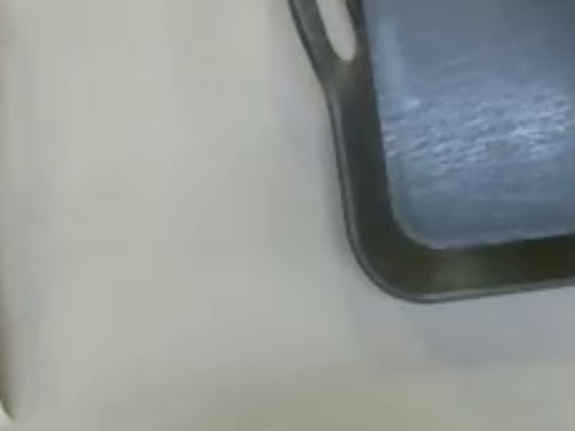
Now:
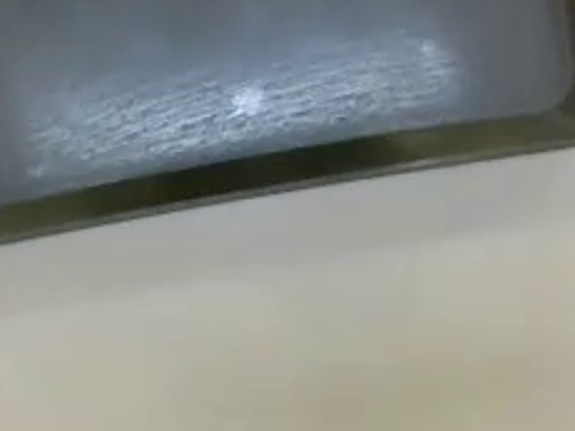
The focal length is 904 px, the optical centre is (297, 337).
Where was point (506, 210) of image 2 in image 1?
out of view
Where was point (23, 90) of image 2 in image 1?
out of view
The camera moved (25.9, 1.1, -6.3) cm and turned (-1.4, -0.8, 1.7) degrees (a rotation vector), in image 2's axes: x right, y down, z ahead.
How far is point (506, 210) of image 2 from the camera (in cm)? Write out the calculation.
In image 1: out of view, so can't triangulate
Depth by eye ≈ 43.0 cm
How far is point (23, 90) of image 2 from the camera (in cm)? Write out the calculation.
In image 1: out of view, so can't triangulate
Depth by eye ≈ 42.5 cm
